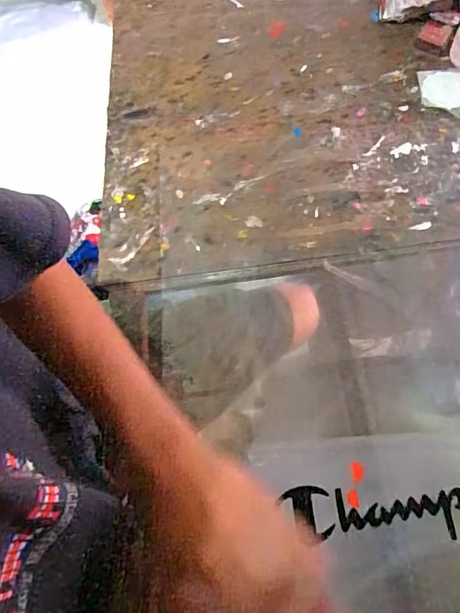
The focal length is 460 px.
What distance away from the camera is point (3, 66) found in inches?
63.66

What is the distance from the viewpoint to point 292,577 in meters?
0.34

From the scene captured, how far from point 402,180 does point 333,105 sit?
0.535 ft

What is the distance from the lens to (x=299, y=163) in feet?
1.98

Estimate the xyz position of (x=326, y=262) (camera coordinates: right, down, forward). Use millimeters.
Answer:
(121, -56, 555)

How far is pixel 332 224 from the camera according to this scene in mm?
569

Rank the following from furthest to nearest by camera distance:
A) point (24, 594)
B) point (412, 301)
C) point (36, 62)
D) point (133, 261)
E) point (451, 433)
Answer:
1. point (36, 62)
2. point (133, 261)
3. point (412, 301)
4. point (451, 433)
5. point (24, 594)

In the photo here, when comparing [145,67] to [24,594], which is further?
[145,67]

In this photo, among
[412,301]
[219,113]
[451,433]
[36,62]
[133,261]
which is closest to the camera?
[451,433]

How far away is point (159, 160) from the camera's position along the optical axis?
62.1cm

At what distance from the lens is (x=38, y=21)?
5.176 feet

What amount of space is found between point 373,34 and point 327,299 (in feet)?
1.56

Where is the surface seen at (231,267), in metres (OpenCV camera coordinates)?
(0.004, -0.050, 0.564)

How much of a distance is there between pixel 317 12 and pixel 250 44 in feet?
0.46

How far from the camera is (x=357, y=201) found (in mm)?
574

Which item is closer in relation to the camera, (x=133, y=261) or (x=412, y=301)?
(x=412, y=301)

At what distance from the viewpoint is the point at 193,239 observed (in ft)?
1.91

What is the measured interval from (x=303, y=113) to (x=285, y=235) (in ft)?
0.67

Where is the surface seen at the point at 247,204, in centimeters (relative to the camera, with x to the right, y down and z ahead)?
(2.4, -13.5, 59.0)

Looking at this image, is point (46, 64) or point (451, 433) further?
point (46, 64)

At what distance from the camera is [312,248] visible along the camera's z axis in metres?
0.56

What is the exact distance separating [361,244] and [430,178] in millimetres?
141

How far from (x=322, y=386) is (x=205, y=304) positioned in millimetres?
165
